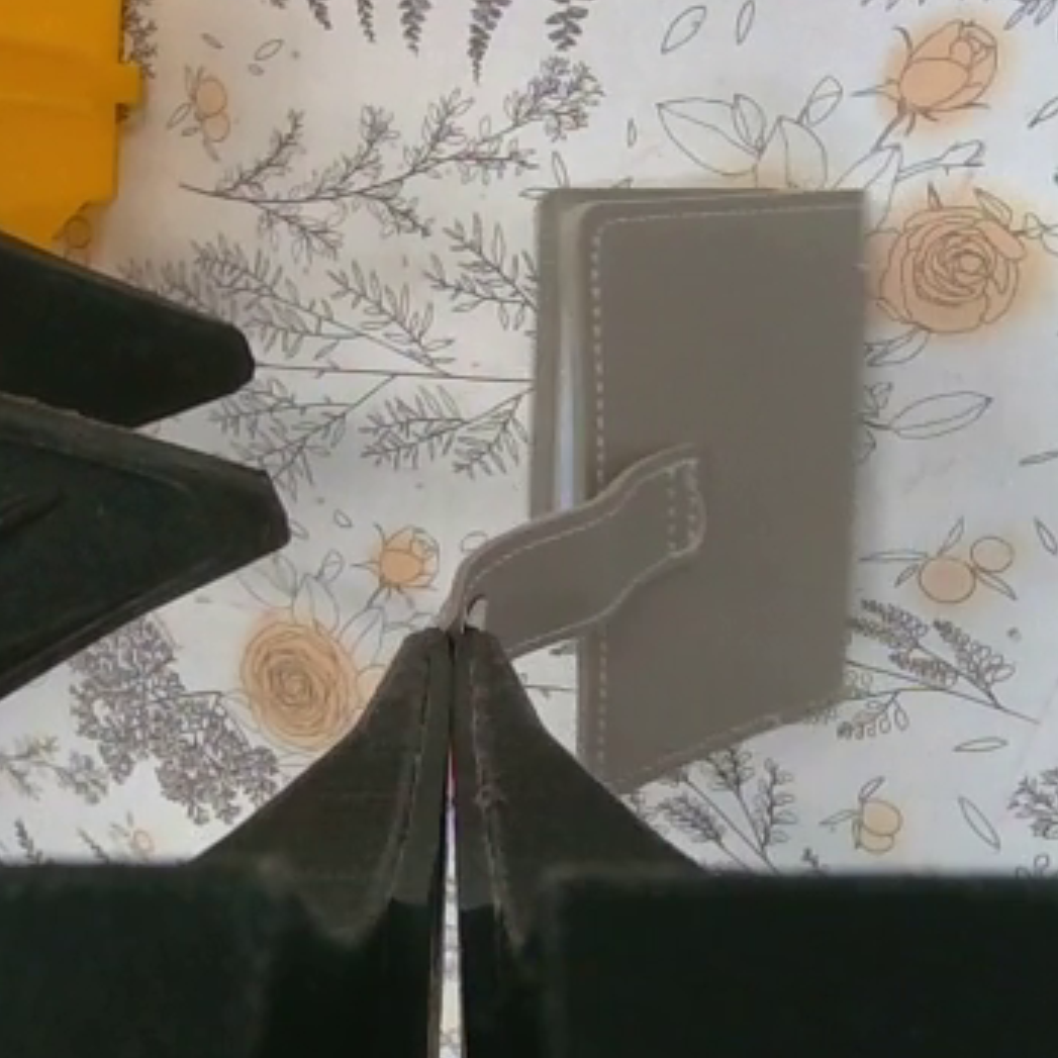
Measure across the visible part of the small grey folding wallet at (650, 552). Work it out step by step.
Physical span ≈ 10.3 cm
Edges: (638, 784), (669, 191)
Apparent span = √((669 − 638)² + (784 − 191)²) = 594 px
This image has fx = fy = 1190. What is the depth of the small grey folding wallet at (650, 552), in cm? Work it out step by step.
Distance = focal length × physical span ÷ apparent span = 1190 × 10.3 ÷ 594 = 20.6 cm
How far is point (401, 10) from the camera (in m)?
0.29
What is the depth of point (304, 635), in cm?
34.0
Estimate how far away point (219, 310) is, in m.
0.33
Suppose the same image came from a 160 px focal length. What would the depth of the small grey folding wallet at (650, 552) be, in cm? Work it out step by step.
Distance = focal length × physical span ÷ apparent span = 160 × 10.3 ÷ 594 = 2.8 cm
